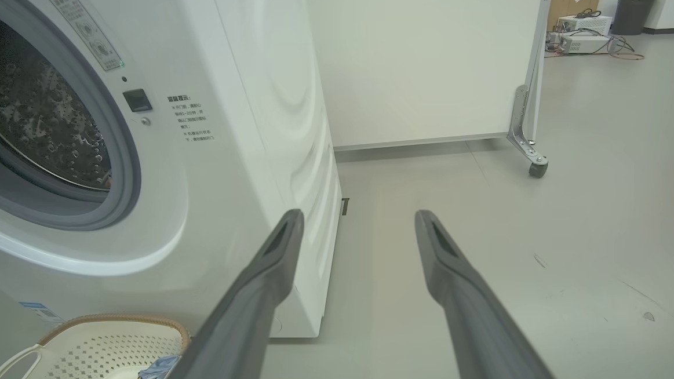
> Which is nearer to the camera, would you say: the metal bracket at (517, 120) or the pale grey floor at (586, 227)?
the pale grey floor
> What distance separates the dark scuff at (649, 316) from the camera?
0.435 meters
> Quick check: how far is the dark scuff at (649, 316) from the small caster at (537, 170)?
0.488 meters
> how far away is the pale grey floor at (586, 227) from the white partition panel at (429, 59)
0.614 meters
